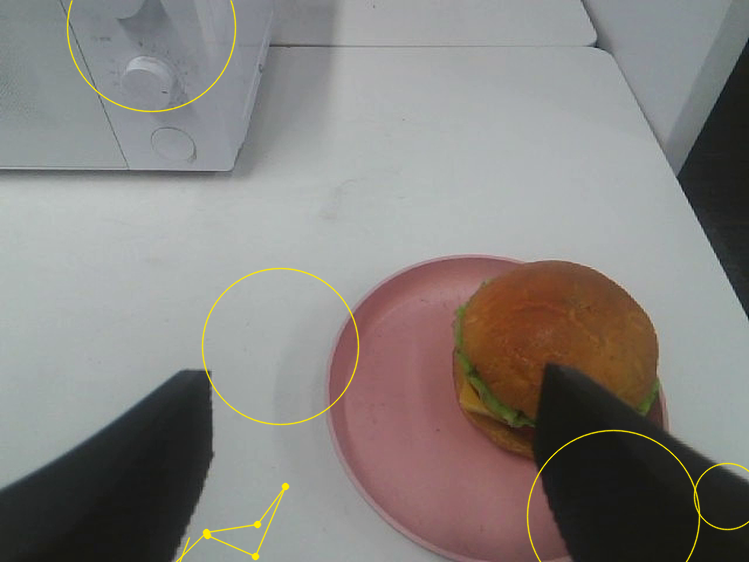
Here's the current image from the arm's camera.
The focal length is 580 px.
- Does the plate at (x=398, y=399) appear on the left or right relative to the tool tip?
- right
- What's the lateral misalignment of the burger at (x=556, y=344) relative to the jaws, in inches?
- 4 in right
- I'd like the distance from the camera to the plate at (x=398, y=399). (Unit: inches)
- approx. 15 in
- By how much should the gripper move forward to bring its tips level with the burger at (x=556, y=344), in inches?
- approx. 6 in
